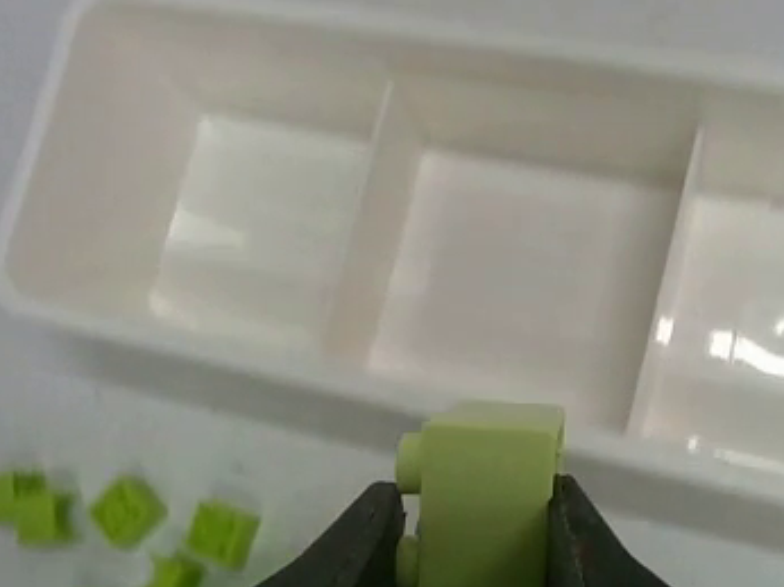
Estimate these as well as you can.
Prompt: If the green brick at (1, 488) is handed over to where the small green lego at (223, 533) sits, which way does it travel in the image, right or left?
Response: Right

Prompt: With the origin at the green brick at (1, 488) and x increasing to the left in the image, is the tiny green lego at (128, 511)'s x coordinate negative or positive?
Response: Negative

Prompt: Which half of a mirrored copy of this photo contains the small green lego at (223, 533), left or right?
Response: Right

